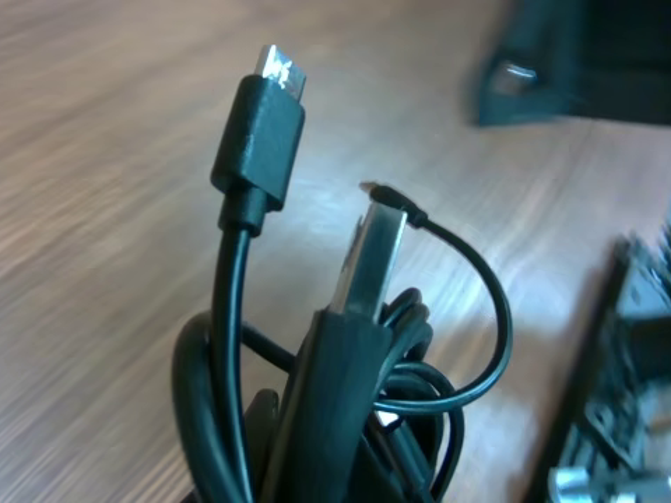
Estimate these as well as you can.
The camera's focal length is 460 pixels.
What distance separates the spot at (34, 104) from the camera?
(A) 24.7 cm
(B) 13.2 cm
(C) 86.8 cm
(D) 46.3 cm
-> (A)
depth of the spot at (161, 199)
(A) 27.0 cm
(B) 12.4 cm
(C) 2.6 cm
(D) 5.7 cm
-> (A)
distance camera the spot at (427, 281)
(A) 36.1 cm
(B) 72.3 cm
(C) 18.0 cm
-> (A)
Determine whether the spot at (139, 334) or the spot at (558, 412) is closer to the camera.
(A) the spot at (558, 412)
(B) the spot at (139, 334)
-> (B)
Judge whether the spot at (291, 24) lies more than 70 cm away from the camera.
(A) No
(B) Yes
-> (A)
